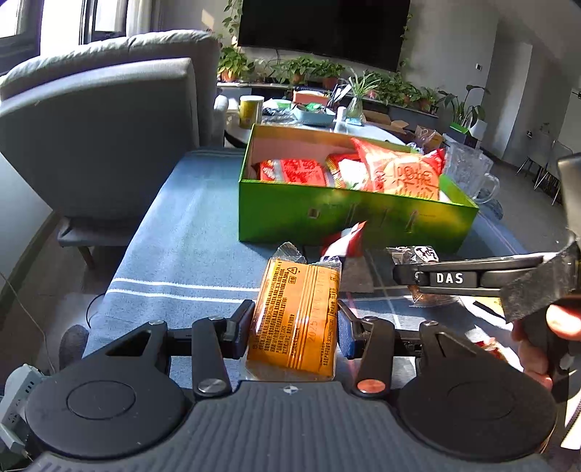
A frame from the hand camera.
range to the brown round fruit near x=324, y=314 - Not in this picture
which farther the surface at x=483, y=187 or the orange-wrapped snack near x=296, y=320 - The surface at x=483, y=187
